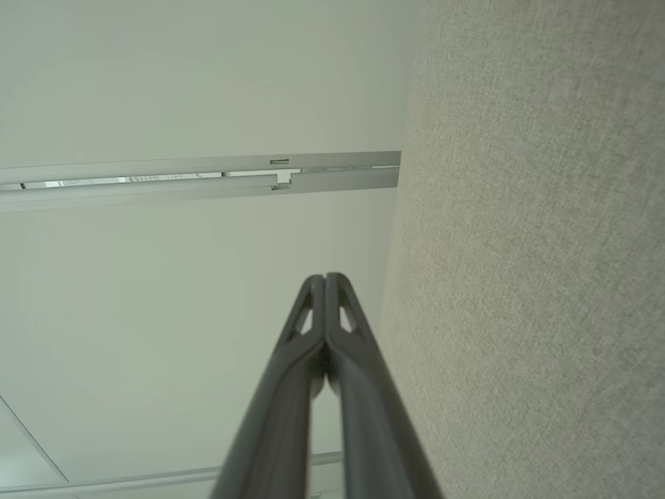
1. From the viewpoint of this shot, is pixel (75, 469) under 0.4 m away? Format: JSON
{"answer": false}
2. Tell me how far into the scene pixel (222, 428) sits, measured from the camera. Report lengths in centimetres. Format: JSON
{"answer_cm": 81.2}
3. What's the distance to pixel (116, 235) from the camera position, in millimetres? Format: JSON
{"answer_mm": 543}
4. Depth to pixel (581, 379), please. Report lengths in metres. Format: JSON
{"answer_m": 0.162}
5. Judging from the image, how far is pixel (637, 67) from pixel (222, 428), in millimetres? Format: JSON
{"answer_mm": 890}
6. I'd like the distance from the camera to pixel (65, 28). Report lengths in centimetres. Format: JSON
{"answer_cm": 40.7}
